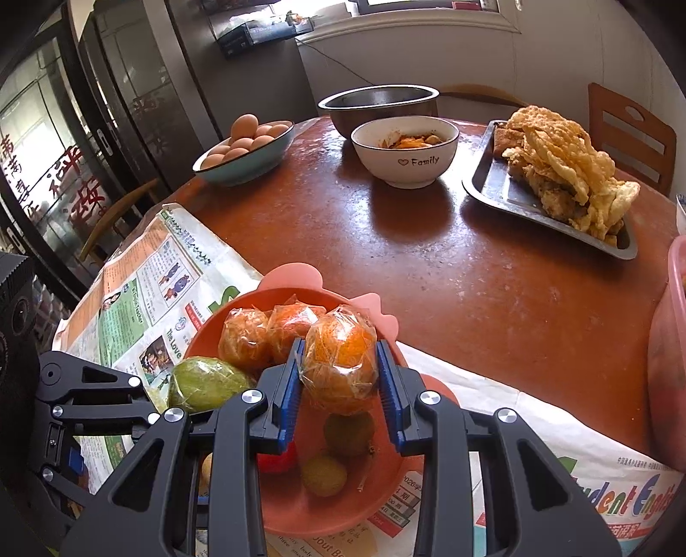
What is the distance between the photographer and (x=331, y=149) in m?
0.379

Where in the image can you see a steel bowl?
(377,101)

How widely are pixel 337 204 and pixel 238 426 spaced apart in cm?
24.3

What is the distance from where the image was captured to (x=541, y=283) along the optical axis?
15.7cm

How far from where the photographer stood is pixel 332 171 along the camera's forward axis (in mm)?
325

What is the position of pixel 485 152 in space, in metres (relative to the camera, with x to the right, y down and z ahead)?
(0.180, -0.161, 0.260)

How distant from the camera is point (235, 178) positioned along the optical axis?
34.8cm

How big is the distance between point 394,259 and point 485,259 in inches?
2.92

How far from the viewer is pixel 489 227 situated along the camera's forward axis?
20.3cm

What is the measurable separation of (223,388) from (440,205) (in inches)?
9.30

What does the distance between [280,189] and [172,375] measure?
0.883 feet

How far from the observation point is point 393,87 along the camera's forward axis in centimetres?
37.4

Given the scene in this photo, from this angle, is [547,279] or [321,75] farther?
[321,75]

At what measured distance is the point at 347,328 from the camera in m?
0.105

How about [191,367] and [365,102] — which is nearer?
[191,367]

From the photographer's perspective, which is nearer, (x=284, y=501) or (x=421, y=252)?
(x=284, y=501)

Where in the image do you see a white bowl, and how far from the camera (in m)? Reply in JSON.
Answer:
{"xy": [405, 150], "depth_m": 0.203}

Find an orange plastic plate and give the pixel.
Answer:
[343,510]

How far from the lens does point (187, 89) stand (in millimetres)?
518

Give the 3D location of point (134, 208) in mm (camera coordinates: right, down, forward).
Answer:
(-1327, -483, 1268)
